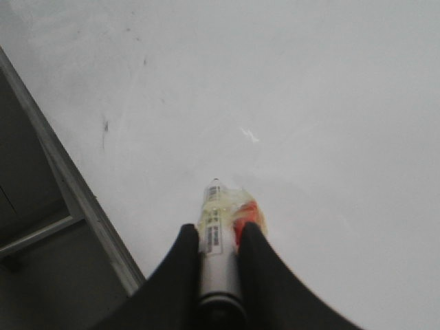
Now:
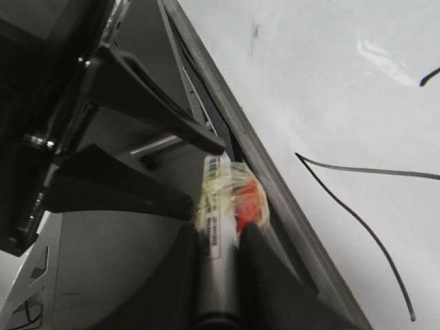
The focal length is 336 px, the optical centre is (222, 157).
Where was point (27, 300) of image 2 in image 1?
out of view
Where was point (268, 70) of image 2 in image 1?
[118, 160]
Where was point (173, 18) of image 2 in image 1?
[27, 113]
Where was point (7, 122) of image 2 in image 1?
moved
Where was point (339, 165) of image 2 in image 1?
hidden
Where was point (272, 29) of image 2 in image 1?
[120, 124]
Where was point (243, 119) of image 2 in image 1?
[96, 208]
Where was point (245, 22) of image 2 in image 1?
[96, 118]
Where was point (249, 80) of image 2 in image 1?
[101, 170]
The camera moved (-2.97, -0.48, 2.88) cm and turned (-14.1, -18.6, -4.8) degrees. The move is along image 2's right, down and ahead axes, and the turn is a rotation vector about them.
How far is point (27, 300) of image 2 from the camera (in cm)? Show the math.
Same point in image 1: out of view, so can't triangulate
Estimated depth ~ 46.4 cm
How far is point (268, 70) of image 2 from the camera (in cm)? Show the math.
Same point in image 1: (118, 160)
Lens distortion: small
With the camera's turn undone = (118, 160) rotated by (14.1, 18.6, 4.8) degrees = (233, 73)
Disparity in x = 233 - 268 = -35 px
Pixels from centre = 233 - 222 = 11 px
Depth = (focal length * move right - pixels from centre * move ahead) / disparity = (336 * (-2.97) - 11 * 2.88) / (-35) = (-997.92 - 31.68) / (-35) = -1029.6 / (-35) = 29.4 cm
